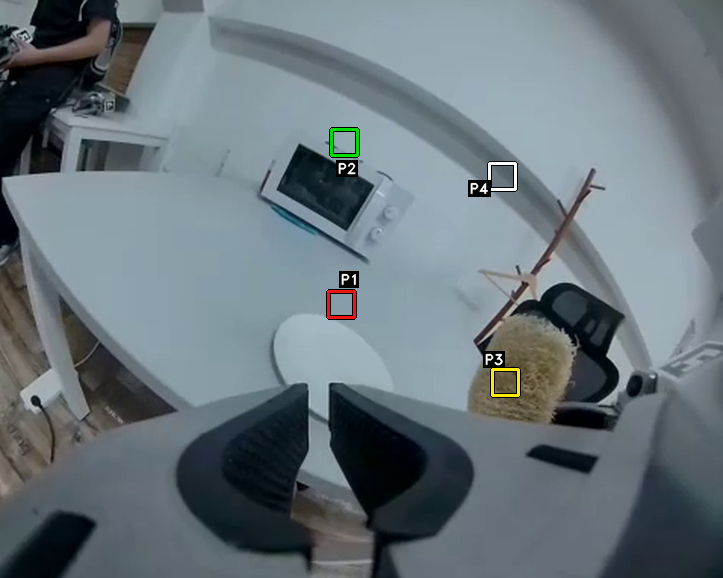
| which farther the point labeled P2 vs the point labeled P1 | the point labeled P2 |
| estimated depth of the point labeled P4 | 1.057m |
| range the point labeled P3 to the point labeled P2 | 1.171m |
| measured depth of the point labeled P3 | 0.148m |
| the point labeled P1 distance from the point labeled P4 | 1.190m |
